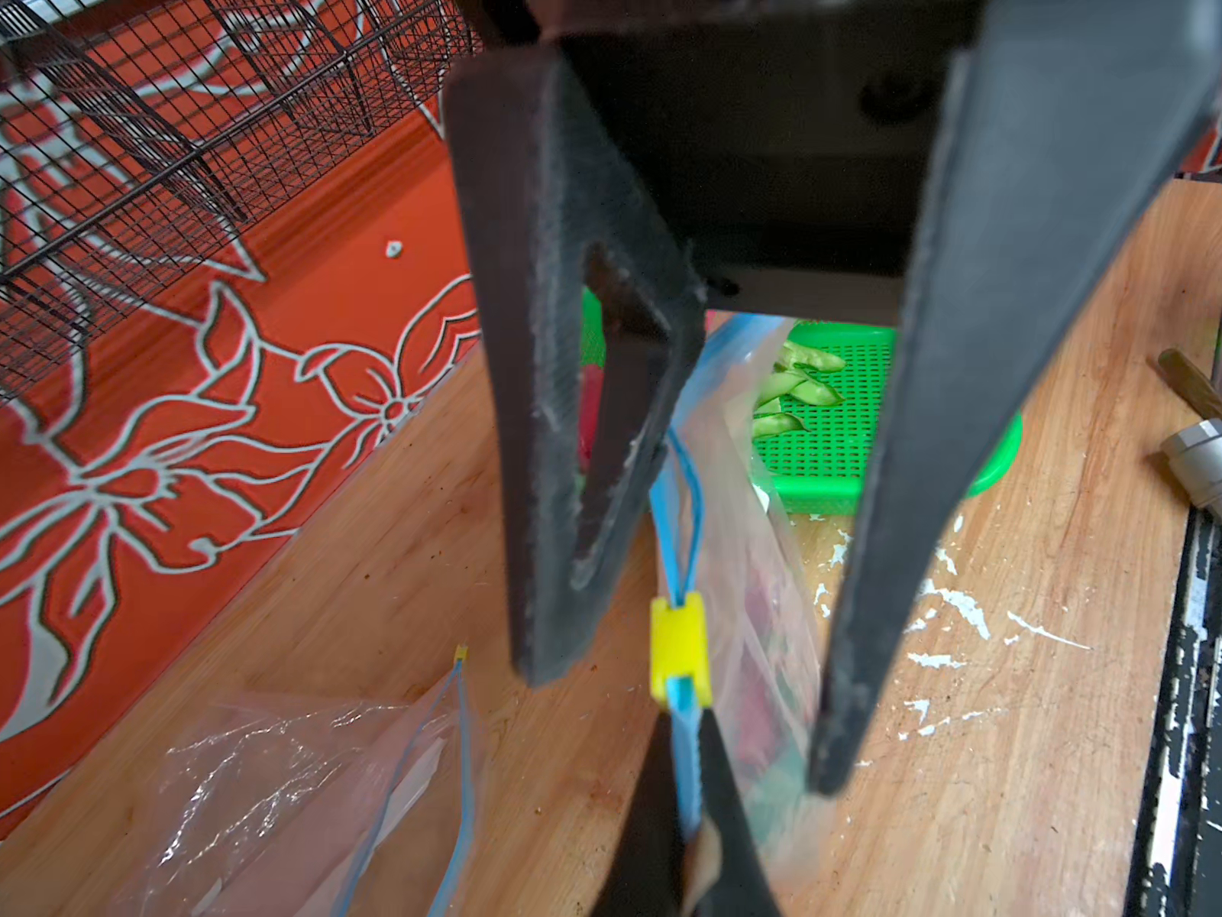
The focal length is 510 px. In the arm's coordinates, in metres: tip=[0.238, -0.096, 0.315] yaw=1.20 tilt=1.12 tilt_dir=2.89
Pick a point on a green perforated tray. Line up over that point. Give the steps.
Green perforated tray: at (816, 460)
Going straight down, the gripper lands at: (681, 733)
Offset right in the picture ≈ 0.056 m
Offset up in the picture ≈ 0.244 m
Picture right, in the arm's axes = (cos(yaw), sin(yaw)) = (cos(1.20), sin(1.20)) = (0.362, 0.932)
Picture up, in the arm's axes = (-sin(yaw), cos(yaw)) = (-0.932, 0.362)
Move = offset right × picture right + offset up × picture up = 0.056 × (0.362, 0.932) + 0.244 × (-0.932, 0.362) = (-0.207, 0.141) m
Goal = tip + move = (0.238, -0.096) + (-0.207, 0.141) = (0.031, 0.045) m
Length of the move = √((-0.207)² + 0.141²) = 0.250 m
Lined up before moving (within 0.02 m)? 0.250 ≥ 0.02, so no
